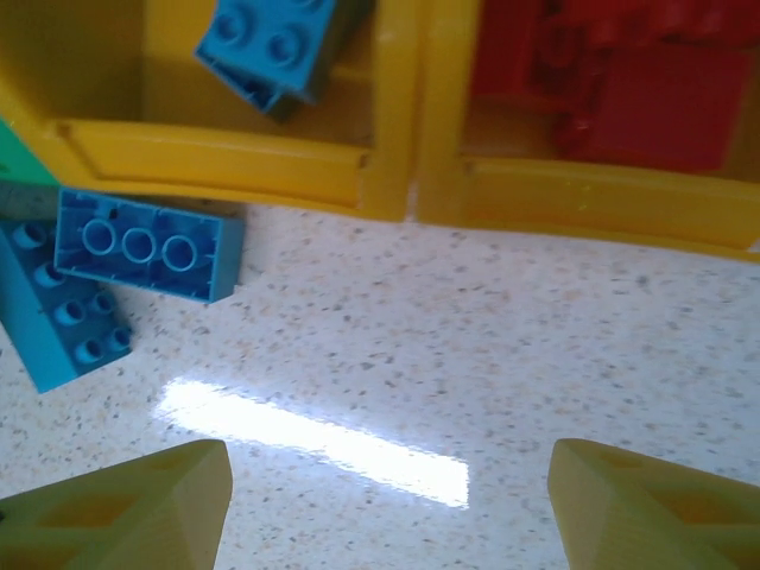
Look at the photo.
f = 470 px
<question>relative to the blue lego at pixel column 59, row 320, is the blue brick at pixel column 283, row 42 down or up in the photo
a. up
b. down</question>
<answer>a</answer>
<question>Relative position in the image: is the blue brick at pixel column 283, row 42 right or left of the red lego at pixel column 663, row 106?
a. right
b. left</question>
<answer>b</answer>
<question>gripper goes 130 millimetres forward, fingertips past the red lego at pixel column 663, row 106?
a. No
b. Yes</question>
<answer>b</answer>
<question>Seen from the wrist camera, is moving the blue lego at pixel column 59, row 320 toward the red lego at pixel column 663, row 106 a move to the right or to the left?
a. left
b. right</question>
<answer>b</answer>
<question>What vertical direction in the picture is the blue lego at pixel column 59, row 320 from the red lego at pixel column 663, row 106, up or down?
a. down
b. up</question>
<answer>a</answer>
